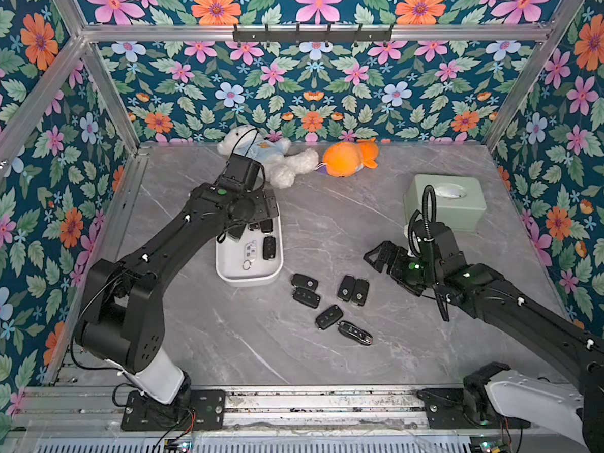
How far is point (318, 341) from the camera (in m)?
0.843
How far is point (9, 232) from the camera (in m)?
0.749
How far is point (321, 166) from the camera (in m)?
1.092
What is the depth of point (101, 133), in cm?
109.4
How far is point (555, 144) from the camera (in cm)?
96.4
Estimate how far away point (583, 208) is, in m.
0.880
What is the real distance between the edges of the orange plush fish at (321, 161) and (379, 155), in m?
0.185
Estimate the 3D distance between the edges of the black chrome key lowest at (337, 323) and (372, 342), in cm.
8.6
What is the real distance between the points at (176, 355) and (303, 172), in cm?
56.8
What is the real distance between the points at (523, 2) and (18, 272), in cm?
129.7
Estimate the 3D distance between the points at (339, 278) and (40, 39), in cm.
88.7
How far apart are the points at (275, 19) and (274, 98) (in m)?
0.254
